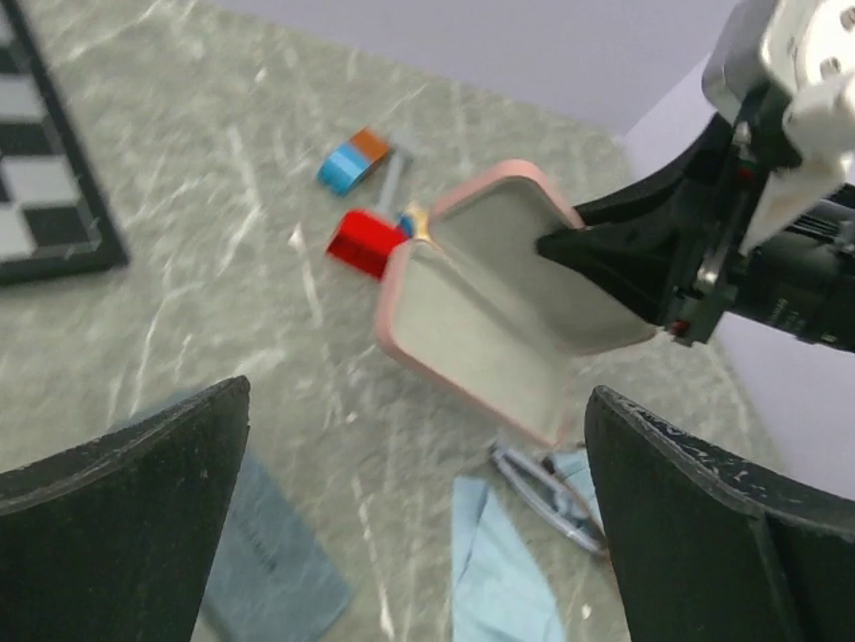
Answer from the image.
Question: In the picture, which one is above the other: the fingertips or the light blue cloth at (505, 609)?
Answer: the fingertips

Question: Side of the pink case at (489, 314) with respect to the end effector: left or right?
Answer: right

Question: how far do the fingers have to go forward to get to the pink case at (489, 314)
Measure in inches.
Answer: ~5.7 inches

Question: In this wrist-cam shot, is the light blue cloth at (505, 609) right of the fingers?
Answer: yep

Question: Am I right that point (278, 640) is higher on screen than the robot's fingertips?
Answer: nope

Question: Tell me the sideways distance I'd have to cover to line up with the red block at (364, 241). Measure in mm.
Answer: 60 millimetres to the left

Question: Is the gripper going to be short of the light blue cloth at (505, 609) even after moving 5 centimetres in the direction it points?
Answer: nope

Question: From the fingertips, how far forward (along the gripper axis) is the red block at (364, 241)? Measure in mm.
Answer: ~278 millimetres

